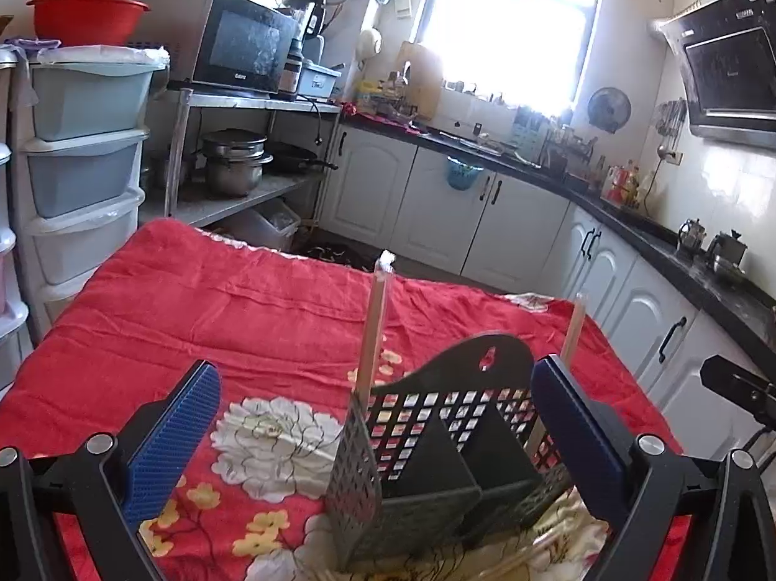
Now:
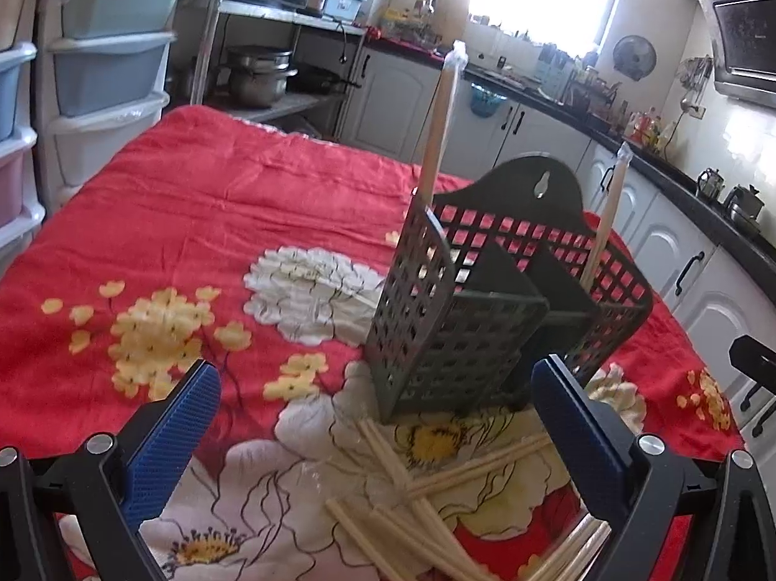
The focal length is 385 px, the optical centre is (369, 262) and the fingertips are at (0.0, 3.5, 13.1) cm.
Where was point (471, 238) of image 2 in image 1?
[415, 416]
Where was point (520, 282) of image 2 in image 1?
[455, 469]
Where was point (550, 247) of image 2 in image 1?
[500, 405]
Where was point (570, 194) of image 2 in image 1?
[517, 359]
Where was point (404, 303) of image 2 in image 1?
[353, 473]
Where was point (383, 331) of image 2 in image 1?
[339, 487]
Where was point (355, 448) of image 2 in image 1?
out of view
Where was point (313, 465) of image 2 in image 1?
out of view
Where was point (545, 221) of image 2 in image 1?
[492, 386]
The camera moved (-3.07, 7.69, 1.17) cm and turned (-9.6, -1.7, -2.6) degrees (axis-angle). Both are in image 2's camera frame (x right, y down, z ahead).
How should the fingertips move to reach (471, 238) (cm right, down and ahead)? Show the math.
Match in image 1: (415, 416)
Lens distortion: too large to triangulate
Estimated depth ≈ 24.0 cm
Right of the camera = (x - centre x) * depth / focal length = (471 - 369) * 24.0 / 385 = 6.4 cm
Down from the camera = (y - centre y) * depth / focal length = (238 - 262) * 24.0 / 385 = -1.5 cm
From the fingertips = (right, down, depth) - fingertips = (6.4, -1.5, 24.0) - (0.0, 3.5, 13.1) = (6.4, -5.0, 10.9) cm
Would closing now pinch that exact spot? no
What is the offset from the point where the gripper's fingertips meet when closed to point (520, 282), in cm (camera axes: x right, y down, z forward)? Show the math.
Match in image 1: (455, 469)
Lens distortion: too large to triangulate
Estimated depth ≈ 20.4 cm
Right of the camera ≈ 8.4 cm
Down from the camera ≈ 1.2 cm
From the fingertips = (right, down, depth) - fingertips = (8.4, 1.2, 20.4) - (0.0, 3.5, 13.1) = (8.4, -2.3, 7.3) cm
Would closing now pinch that exact spot? no
